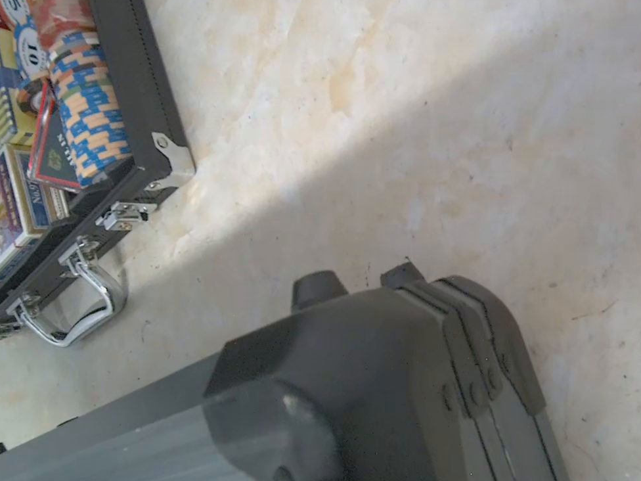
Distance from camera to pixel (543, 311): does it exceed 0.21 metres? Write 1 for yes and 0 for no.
0
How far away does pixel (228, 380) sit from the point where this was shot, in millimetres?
Close to 99 millimetres.
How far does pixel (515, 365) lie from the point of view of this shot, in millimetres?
I'd estimate 125 millimetres.
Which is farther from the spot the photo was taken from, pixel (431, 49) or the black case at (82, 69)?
The black case at (82, 69) is the farther one.
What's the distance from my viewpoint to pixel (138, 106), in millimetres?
That's 258 millimetres.
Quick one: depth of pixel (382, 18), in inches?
7.1 inches.
